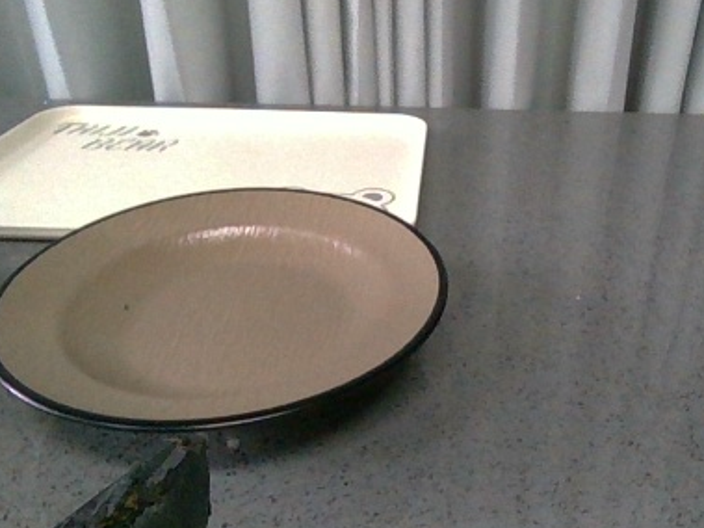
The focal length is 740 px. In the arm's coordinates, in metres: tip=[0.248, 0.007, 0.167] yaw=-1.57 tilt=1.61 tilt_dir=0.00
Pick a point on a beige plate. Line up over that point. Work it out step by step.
Beige plate: pixel (220, 309)
Spot straight below the gripper: below the picture
Error right in the picture ≈ -0.130 m
Error up in the picture ≈ 0.284 m
Picture right, in the arm's axes = (cos(yaw), sin(yaw)) = (cos(-1.57), sin(-1.57)) = (0.001, -1.000)
Picture up, in the arm's axes = (-sin(yaw), cos(yaw)) = (1.000, 0.001)
Move = error right × picture right + error up × picture up = -0.130 × (0.001, -1.000) + 0.284 × (1.000, 0.001) = (0.284, 0.130) m
New position = tip + move = (0.248, 0.007) + (0.284, 0.130) = (0.532, 0.137) m
Length of the move = √(0.284² + 0.130²) = 0.312 m
Lined up to begin with (within 0.02 m)? 0.312 ≥ 0.02, so no
